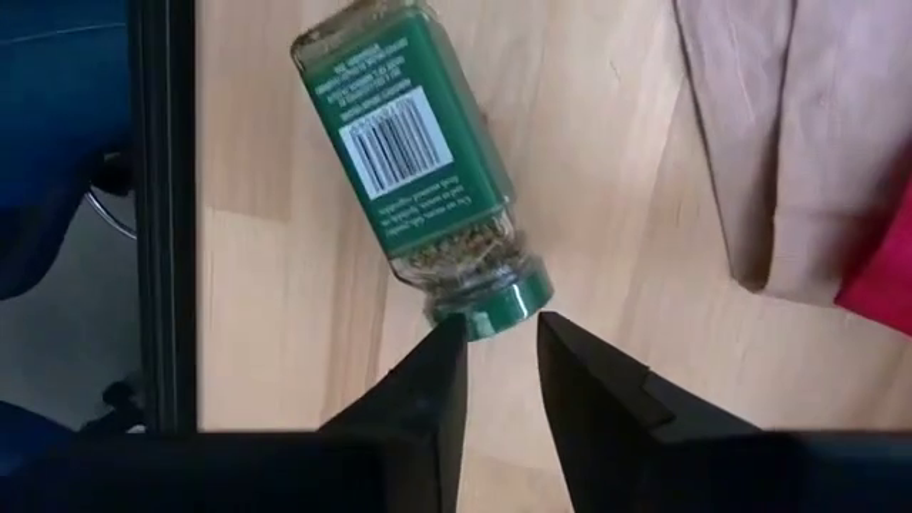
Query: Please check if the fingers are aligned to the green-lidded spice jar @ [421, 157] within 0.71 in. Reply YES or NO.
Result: NO
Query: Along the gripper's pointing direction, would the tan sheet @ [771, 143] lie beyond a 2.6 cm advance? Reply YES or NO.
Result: YES
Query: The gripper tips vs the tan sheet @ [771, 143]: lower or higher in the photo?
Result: lower
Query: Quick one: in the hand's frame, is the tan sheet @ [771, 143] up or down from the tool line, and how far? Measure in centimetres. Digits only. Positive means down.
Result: -3.8
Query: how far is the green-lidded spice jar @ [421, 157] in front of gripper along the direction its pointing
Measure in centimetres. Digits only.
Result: 4.0
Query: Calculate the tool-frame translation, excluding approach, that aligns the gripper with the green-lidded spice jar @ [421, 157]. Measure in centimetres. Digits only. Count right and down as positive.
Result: -2.1, -3.6
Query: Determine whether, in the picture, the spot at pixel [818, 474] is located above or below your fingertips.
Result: below
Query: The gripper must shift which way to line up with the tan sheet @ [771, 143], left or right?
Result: right
